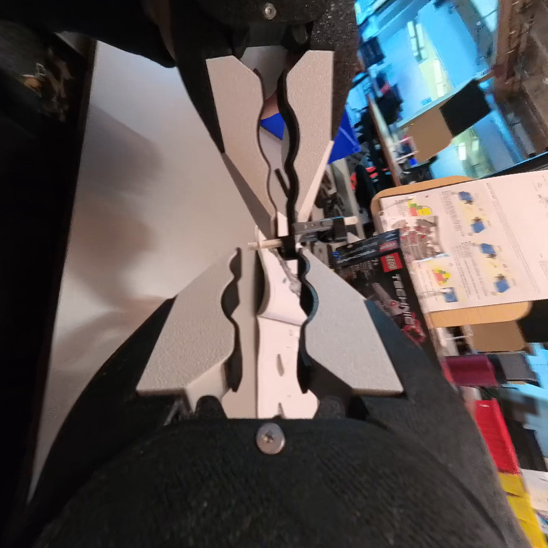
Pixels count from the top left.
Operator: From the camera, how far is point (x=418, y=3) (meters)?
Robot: 4.56 m.
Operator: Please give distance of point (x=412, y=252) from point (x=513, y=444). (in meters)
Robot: 2.49 m.
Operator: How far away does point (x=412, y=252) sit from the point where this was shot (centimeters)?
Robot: 54 cm.
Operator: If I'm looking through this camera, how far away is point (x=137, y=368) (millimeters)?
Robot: 67 mm.
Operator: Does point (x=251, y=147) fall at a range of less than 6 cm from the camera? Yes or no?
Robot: No.
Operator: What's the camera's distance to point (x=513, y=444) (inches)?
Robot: 75 in.
